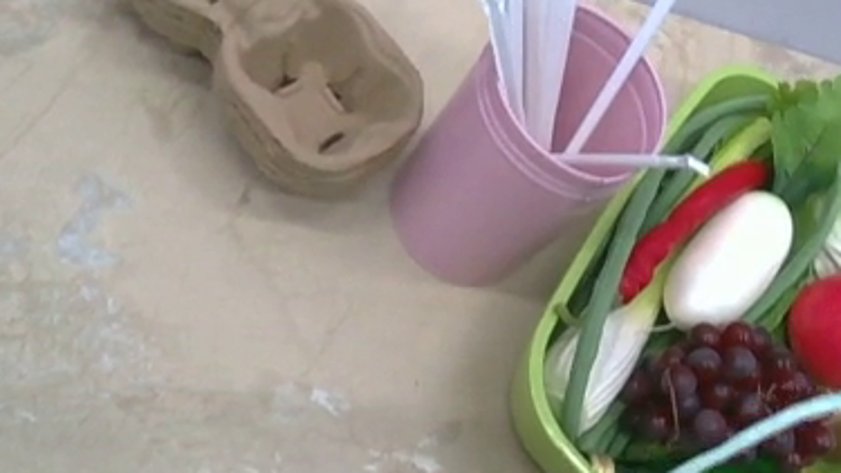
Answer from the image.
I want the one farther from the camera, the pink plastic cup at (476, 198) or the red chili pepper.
The red chili pepper.
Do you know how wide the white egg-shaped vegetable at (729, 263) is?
Looks like 0.059 metres.
